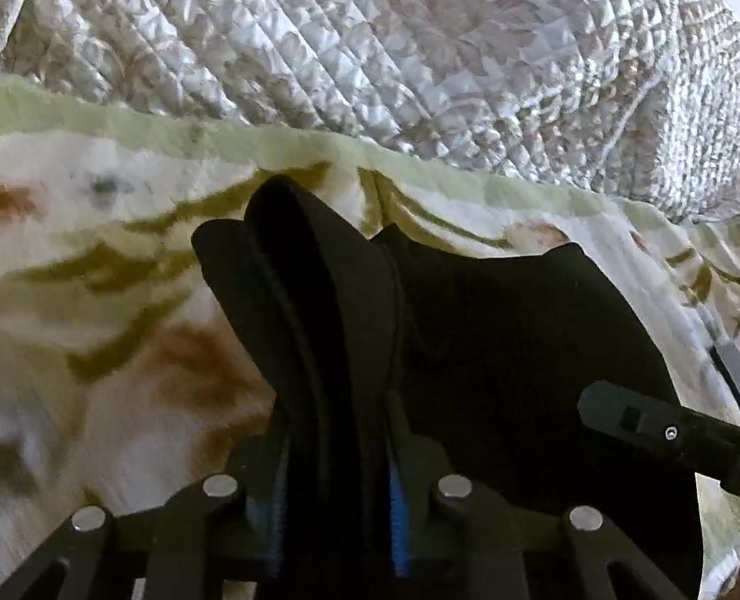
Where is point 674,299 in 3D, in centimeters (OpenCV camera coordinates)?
(37.8, 0.2, 44.7)

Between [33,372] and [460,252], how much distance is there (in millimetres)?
325

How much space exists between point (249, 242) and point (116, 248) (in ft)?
0.517

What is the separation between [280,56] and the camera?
1.266 ft

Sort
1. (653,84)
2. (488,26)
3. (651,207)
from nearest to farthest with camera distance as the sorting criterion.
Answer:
(488,26), (653,84), (651,207)

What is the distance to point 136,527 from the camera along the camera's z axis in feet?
0.230

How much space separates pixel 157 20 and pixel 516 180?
17.64 inches

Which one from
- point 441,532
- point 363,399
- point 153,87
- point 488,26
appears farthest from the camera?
point 488,26

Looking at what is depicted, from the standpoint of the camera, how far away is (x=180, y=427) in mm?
189

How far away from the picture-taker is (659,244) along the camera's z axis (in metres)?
0.555

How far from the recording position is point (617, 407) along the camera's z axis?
5.58 inches

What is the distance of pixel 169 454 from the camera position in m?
0.177

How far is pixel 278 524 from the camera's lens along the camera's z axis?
74 millimetres

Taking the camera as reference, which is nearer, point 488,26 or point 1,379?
point 1,379

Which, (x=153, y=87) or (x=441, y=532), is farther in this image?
(x=153, y=87)

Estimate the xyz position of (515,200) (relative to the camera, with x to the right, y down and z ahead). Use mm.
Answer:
(169, -113, 479)

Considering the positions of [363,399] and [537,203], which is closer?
[363,399]

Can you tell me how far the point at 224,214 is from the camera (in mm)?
299

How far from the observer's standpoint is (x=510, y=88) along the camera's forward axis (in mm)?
453

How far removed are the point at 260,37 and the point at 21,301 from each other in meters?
0.331

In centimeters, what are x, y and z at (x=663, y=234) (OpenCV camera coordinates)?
(46.2, -9.7, 56.8)

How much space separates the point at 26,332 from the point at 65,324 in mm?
23

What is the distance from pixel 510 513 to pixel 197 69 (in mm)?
443
